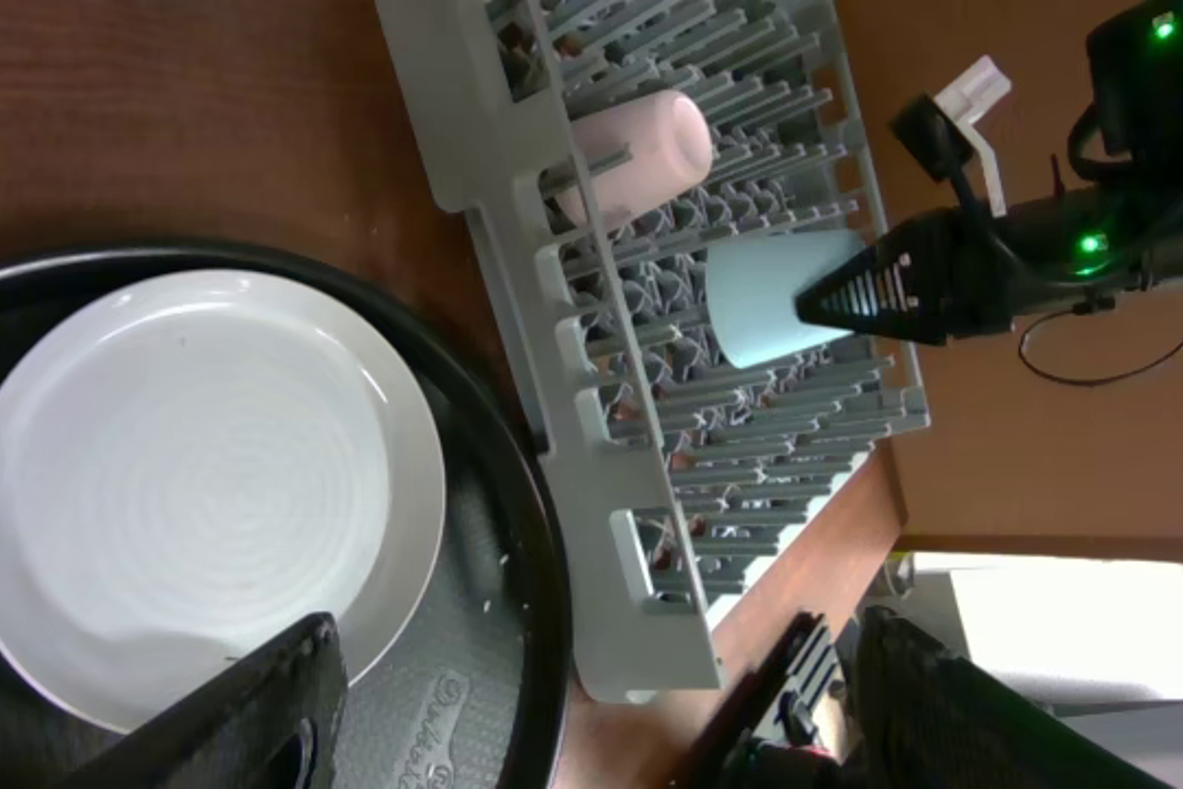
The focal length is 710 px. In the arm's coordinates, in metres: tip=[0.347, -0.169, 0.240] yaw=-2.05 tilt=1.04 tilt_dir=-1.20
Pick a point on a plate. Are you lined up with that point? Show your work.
Plate: pixel (204, 485)
Going straight down, the gripper lands at: (89, 595)
Offset right in the image ≈ 0.034 m
Offset up in the image ≈ 0.043 m
Image right, in the arm's axes = (cos(yaw), sin(yaw)) = (cos(-2.05), sin(-2.05)) = (-0.461, -0.887)
Image up, in the arm's axes = (-sin(yaw), cos(yaw)) = (0.887, -0.461)
Move = offset right × image right + offset up × image up = 0.034 × (-0.461, -0.887) + 0.043 × (0.887, -0.461) = (0.022, -0.050) m
New position = tip + move = (0.347, -0.169) + (0.022, -0.050) = (0.369, -0.219) m
Distance to move = √(0.022² + (-0.050)²) = 0.055 m
Lined up (within 0.02 m)? 0.055 ≥ 0.02, so no
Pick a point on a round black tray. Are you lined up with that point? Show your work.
Round black tray: pixel (463, 691)
Going straight down, the gripper lands at: (89, 595)
Offset right in the image ≈ 0.178 m
Offset up in the image ≈ -0.052 m
Image right, in the arm's axes = (cos(yaw), sin(yaw)) = (cos(-2.05), sin(-2.05)) = (-0.461, -0.887)
Image up, in the arm's axes = (-sin(yaw), cos(yaw)) = (0.887, -0.461)
Move = offset right × image right + offset up × image up = 0.178 × (-0.461, -0.887) + (-0.052) × (0.887, -0.461) = (-0.128, -0.134) m
New position = tip + move = (0.347, -0.169) + (-0.128, -0.134) = (0.219, -0.303) m
Distance to move = √((-0.128)² + (-0.134)²) = 0.185 m
Lined up (within 0.02 m)? 0.185 ≥ 0.02, so no
